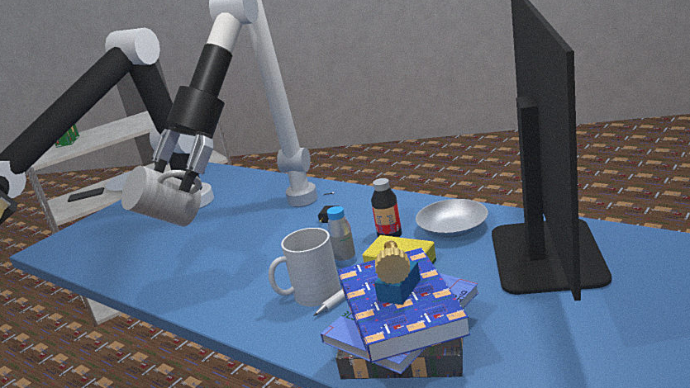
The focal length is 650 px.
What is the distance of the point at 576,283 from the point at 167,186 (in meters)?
0.593

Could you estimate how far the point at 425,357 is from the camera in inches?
34.26

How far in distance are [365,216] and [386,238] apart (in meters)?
0.187

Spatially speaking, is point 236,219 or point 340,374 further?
point 236,219

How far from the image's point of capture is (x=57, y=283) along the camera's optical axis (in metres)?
1.384

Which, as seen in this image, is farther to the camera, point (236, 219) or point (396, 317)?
point (236, 219)

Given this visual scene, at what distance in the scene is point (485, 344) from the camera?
3.041 feet

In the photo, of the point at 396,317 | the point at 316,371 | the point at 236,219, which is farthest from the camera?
the point at 236,219

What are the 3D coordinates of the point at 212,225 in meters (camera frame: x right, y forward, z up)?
(-0.299, 1.459, -0.072)

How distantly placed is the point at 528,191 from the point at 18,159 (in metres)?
0.993

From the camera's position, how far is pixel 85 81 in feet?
4.418

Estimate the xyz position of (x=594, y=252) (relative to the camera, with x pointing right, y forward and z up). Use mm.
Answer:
(416, 1074, -97)

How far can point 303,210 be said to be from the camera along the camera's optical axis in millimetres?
1446

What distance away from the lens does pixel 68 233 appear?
61.69 inches

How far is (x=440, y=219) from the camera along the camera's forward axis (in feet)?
4.213

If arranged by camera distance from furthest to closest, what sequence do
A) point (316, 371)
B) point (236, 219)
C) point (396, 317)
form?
point (236, 219), point (316, 371), point (396, 317)

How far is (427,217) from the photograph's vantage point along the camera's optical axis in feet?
4.198

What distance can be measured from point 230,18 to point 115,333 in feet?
6.782

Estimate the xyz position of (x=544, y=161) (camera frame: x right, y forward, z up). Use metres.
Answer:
(0.300, 0.968, 0.049)

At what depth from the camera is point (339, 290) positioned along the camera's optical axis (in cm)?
111.5

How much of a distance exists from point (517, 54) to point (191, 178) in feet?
2.057

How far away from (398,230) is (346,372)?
405mm

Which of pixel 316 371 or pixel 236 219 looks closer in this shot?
pixel 316 371
